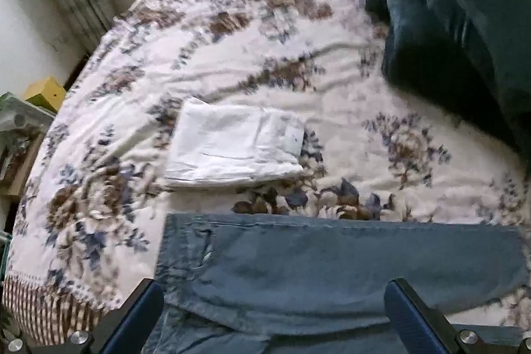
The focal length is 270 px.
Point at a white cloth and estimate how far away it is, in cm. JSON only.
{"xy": [235, 148], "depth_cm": 54.9}
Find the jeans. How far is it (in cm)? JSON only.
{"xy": [315, 298], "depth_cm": 45.5}
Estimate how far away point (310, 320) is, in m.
0.44
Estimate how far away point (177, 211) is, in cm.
54.2
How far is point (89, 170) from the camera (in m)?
0.60
